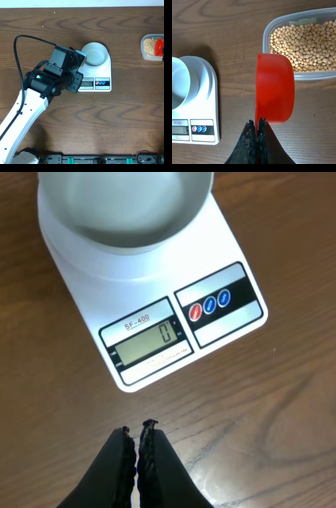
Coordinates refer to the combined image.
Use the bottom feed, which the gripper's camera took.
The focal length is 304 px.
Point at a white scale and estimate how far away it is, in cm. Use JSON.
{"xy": [146, 283], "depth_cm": 26.0}
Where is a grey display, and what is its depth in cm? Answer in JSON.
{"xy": [146, 342], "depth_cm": 26.2}
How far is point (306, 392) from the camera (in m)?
0.29
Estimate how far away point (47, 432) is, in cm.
26.9
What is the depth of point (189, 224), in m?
0.20
